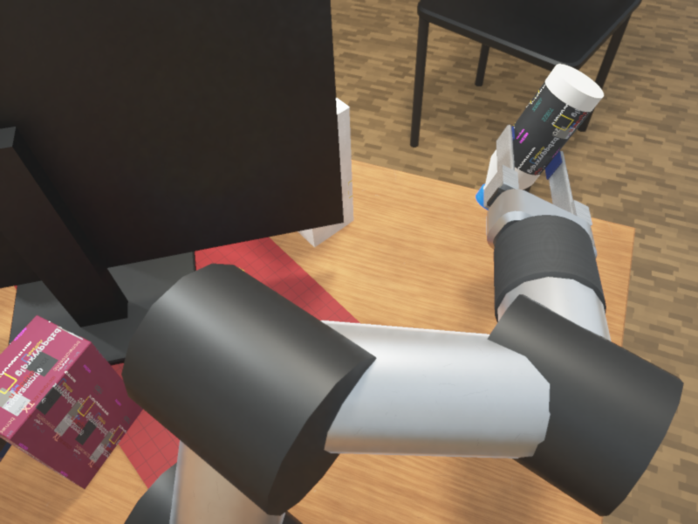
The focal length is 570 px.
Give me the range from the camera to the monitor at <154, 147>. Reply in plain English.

The estimated depth of the monitor at <154, 147> from the camera is 0.523m.

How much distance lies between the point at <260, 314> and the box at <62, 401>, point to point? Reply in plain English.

The straight-line distance between the point at <260, 314> and the box at <62, 401> is 0.315m.

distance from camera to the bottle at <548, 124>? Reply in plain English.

Relative to the camera, the bottle at <548, 124> sits at a depth of 0.522m.

